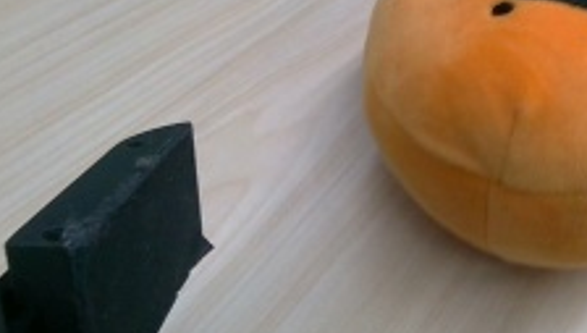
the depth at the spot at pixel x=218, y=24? 28.6 centimetres
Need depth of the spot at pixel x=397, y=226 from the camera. 20.8 centimetres
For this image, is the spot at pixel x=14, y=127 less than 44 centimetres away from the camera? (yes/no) yes
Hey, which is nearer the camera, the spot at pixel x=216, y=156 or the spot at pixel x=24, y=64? the spot at pixel x=216, y=156
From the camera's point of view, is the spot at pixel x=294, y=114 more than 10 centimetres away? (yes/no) yes
